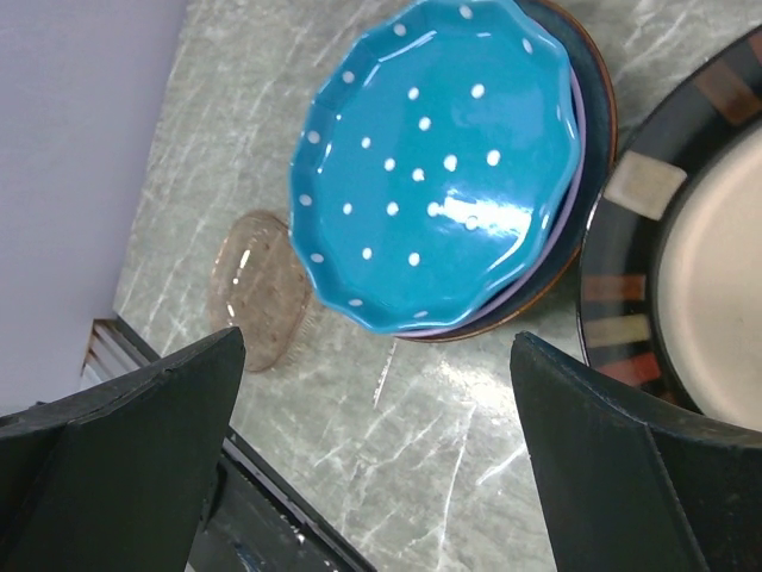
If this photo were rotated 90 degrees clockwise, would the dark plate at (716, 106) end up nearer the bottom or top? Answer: bottom
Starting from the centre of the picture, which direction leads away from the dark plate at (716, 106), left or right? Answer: left
